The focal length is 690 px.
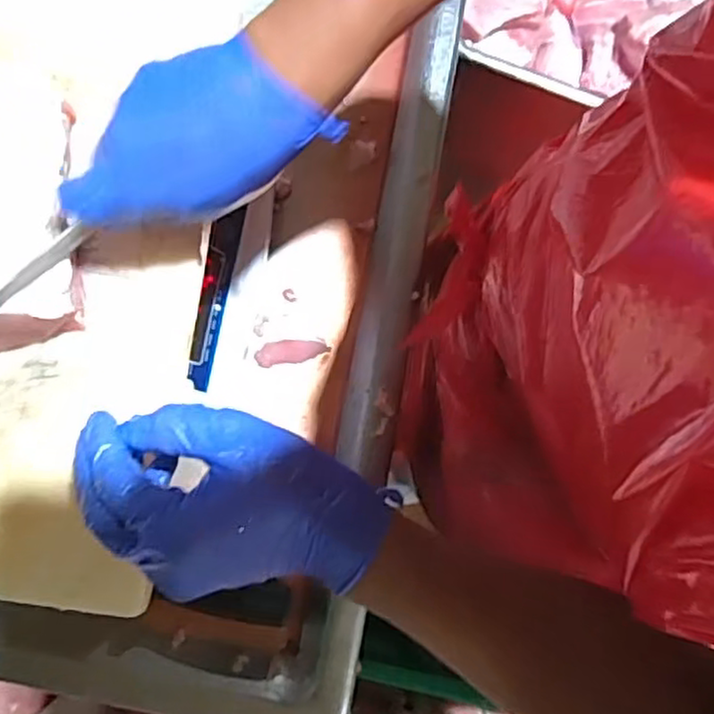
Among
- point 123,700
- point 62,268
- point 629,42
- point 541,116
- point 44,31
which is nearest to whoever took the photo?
point 62,268

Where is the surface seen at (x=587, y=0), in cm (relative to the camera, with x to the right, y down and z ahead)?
(41.7, -65.0, 124.8)

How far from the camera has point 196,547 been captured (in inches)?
11.47

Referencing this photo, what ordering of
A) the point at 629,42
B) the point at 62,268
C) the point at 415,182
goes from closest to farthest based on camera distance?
1. the point at 62,268
2. the point at 415,182
3. the point at 629,42

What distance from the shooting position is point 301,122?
0.325 metres

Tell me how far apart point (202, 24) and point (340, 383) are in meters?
0.288

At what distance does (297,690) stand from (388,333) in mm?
278

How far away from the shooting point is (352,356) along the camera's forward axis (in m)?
0.578

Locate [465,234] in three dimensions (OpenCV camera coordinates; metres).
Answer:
(0.065, -0.074, 0.415)

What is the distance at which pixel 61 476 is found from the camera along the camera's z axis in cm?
38.6

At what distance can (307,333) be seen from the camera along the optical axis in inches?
22.90

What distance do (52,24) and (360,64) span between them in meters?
0.229

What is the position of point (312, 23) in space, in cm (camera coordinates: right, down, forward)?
(-2.1, -15.4, 31.0)

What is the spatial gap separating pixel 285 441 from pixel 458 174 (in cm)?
80.0

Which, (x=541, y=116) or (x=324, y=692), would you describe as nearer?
(x=324, y=692)

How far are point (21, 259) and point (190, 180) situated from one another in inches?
4.25

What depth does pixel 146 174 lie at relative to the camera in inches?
13.10

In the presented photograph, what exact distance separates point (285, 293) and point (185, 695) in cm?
32.2

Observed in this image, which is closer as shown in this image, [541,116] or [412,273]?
[412,273]

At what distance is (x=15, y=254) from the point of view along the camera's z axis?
0.360 m

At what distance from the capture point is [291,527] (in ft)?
1.005

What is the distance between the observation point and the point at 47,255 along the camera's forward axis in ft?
1.188

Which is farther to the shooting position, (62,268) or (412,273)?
(412,273)
